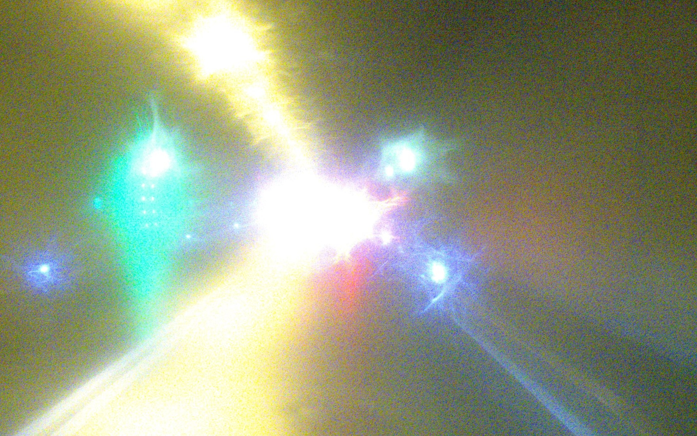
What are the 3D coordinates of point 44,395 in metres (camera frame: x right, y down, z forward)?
(-2.10, 1.22, 8.69)

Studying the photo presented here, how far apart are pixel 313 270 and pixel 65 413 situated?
2745 centimetres

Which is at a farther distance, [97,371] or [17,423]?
[97,371]

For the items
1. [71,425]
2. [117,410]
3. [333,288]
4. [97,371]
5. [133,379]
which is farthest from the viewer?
[333,288]

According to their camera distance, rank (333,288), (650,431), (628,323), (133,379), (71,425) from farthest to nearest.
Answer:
(333,288) → (628,323) → (133,379) → (71,425) → (650,431)

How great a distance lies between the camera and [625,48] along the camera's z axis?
1417 cm

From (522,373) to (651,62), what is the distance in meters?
4.09

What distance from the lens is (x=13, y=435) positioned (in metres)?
7.66

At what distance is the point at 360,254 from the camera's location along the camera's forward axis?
120 feet

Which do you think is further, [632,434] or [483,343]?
[483,343]

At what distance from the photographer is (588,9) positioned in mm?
15375

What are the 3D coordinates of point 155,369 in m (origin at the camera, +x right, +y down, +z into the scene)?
(-1.72, 1.35, 11.28)

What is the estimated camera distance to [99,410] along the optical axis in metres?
9.11

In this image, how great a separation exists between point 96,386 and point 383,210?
26.5 metres

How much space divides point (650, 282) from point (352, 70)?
20488 millimetres

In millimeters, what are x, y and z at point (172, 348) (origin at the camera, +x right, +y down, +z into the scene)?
(-1785, 1314, 12771)

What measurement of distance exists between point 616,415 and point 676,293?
13.2 feet

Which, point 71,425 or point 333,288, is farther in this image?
point 333,288

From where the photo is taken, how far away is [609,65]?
48.2ft

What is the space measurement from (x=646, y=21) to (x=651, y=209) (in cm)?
218

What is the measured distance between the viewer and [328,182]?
36.4 meters

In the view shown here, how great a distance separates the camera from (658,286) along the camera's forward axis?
504 inches

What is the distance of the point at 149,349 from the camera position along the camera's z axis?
1293 cm
